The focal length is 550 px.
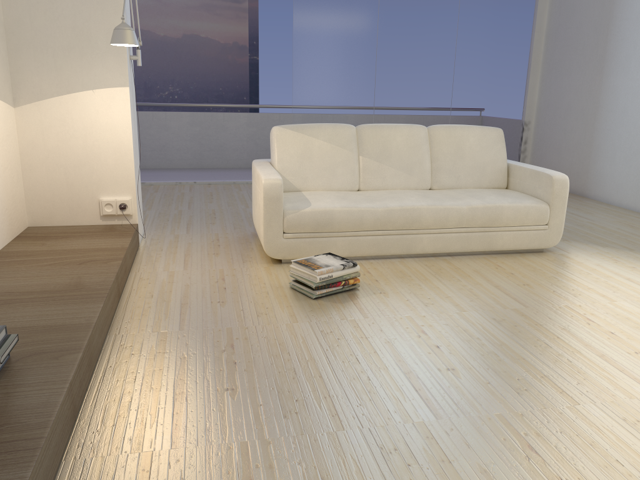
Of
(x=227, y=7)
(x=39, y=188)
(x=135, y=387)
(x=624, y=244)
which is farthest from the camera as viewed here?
(x=227, y=7)

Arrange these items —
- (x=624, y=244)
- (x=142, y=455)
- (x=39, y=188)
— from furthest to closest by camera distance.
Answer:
(x=624, y=244) → (x=39, y=188) → (x=142, y=455)

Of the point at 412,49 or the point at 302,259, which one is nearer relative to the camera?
the point at 302,259

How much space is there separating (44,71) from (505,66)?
5.38m

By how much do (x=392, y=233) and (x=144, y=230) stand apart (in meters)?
1.77

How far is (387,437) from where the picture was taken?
5.99 ft

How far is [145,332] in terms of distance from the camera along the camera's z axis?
2562 mm

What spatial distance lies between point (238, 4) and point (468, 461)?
40.9ft

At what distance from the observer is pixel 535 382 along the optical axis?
219 cm

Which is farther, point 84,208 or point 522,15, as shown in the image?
point 522,15

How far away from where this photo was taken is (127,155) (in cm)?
375

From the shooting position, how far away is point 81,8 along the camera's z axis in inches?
137

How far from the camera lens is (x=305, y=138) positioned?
4.05 meters

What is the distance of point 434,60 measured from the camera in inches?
263

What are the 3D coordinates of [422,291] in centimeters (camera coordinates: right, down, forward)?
(59, 29, 316)

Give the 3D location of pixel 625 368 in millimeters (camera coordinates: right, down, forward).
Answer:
(1281, 539, 2325)

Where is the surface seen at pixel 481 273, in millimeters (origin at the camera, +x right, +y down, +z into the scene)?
(1022, 212, 3506)

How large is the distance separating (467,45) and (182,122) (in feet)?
12.3

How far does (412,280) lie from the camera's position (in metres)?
3.35

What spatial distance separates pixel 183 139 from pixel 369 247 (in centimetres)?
447

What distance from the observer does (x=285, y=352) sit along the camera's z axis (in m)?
2.40

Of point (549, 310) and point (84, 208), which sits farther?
point (84, 208)

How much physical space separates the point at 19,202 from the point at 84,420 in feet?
7.28
